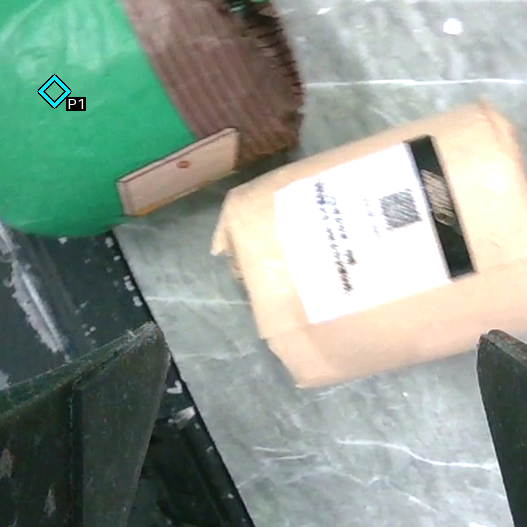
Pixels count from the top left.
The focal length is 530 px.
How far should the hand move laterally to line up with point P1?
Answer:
Left 4.2 in.
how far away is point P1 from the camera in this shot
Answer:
7.7 in.
